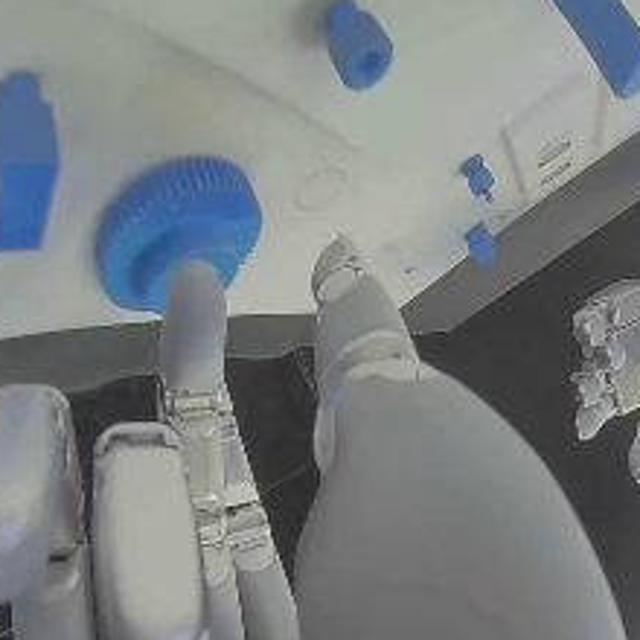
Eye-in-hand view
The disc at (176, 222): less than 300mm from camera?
Yes.
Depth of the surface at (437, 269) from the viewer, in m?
0.370m.
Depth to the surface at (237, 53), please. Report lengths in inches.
3.2in.
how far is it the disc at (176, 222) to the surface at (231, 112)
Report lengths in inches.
1.2in.
